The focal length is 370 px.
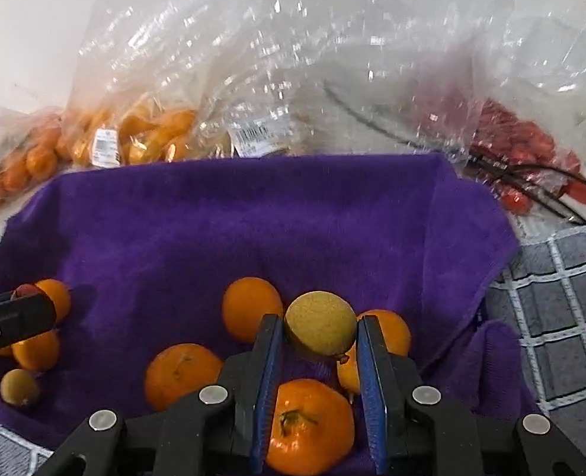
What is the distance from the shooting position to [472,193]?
0.199 metres

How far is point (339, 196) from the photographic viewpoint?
0.792 feet

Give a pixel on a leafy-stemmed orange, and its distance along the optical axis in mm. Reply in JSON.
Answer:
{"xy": [310, 426], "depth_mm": 125}

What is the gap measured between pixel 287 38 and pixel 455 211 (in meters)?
0.157

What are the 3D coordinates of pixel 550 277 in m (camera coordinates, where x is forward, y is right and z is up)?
(0.186, 0.159, -0.026)

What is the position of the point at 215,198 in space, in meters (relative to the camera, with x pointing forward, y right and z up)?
(0.259, -0.056, 0.029)

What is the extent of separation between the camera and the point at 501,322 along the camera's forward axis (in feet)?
0.466

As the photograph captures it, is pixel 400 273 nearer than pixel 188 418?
No

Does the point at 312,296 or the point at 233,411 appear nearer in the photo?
the point at 233,411

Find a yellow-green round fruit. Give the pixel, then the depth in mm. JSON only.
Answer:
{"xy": [320, 325], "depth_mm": 112}

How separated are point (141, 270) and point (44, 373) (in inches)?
3.96

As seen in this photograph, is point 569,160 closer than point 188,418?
No

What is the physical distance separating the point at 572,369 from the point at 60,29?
56.2 cm

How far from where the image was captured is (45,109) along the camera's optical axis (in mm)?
356

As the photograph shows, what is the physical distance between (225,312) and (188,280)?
53 millimetres

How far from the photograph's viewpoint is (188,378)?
15.1cm

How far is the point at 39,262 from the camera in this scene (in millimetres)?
241

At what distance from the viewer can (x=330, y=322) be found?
4.43 inches

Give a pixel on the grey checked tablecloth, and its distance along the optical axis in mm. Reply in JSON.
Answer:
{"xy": [580, 305], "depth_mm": 168}

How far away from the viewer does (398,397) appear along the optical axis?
7.6 cm
